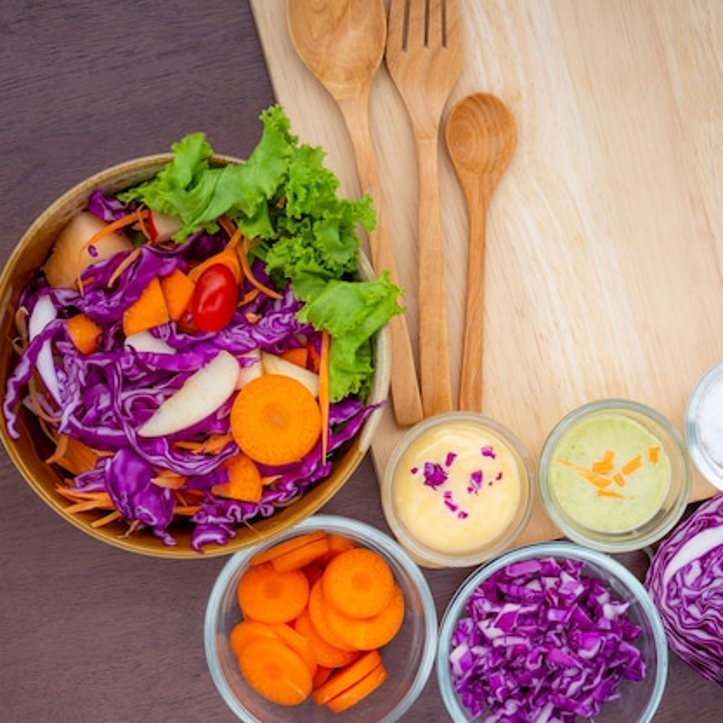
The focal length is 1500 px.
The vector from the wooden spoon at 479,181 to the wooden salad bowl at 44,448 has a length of 22.4 cm.
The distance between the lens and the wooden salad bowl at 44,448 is 64.0 cm.
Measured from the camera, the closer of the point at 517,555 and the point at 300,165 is the point at 300,165.
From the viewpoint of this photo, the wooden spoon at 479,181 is 67.3 cm away.
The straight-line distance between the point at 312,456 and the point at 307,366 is 3.7 cm.
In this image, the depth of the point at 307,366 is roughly 62.4 cm.
